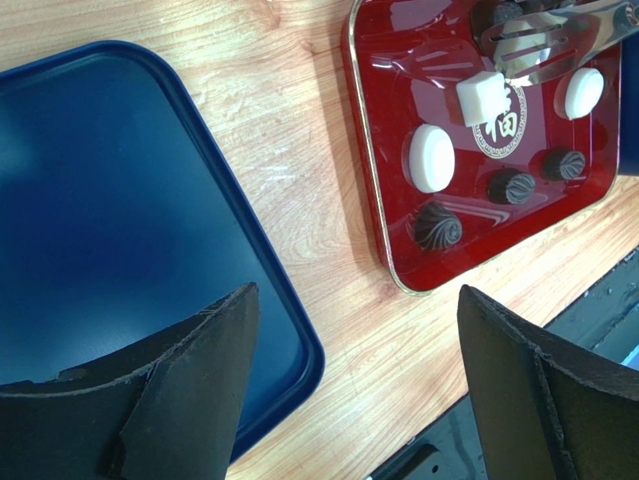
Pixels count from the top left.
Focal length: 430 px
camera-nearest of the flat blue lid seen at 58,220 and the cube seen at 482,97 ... The flat blue lid
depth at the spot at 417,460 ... 293 millimetres
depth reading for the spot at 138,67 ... 176 millimetres
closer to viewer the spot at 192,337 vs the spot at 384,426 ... The spot at 192,337
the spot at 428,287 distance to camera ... 255 millimetres
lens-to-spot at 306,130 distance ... 217 millimetres
